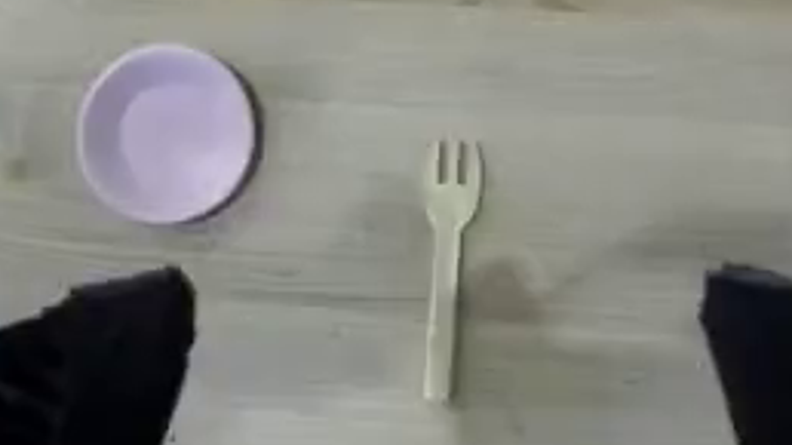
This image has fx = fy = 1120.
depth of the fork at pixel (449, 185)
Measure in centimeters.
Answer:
about 48.7 cm
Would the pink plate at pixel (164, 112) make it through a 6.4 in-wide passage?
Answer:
yes
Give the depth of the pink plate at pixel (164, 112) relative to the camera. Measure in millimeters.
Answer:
about 497 mm
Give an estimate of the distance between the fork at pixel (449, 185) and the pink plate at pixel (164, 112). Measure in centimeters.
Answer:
about 13.1 cm
